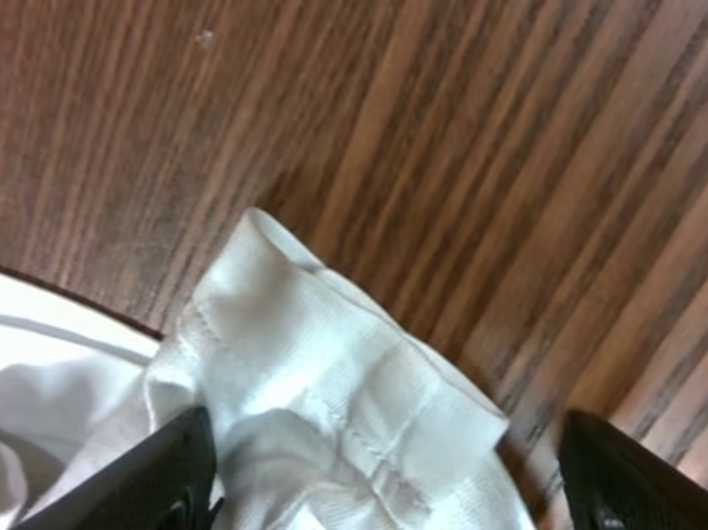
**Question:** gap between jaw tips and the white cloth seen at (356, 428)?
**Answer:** 0.01 m

